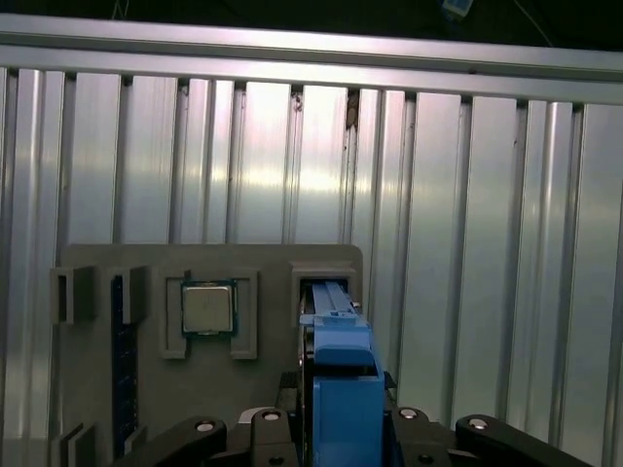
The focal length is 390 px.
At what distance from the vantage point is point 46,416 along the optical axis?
0.273 m

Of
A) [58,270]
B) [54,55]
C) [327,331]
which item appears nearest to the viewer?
[327,331]

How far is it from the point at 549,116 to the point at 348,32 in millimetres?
950

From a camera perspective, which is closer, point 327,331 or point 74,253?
point 327,331

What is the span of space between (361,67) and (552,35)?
115.7 centimetres

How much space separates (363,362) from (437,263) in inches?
6.90

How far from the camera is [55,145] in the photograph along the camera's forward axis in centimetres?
27.1

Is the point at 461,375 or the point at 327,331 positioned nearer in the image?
the point at 327,331

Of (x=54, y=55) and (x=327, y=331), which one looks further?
(x=54, y=55)

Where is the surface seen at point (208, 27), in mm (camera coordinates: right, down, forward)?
(-70, -147, 268)

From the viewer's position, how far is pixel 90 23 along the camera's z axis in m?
0.268

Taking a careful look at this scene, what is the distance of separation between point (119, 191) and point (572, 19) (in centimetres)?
135.6

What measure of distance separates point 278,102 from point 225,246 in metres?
0.108

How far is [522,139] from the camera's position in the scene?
10.82 inches

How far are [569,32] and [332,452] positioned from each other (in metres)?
1.401

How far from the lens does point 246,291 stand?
0.844 feet

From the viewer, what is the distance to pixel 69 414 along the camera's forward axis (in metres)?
0.266

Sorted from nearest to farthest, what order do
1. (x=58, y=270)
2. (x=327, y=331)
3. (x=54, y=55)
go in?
1. (x=327, y=331)
2. (x=58, y=270)
3. (x=54, y=55)

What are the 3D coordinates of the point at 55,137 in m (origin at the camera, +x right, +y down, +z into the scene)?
(-0.180, -0.071, 0.271)

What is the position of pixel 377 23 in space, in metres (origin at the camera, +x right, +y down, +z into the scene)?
(0.192, -0.606, 1.084)

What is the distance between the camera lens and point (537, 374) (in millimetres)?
275

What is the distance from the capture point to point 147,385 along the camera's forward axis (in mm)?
264

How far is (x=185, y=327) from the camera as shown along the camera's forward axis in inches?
9.91
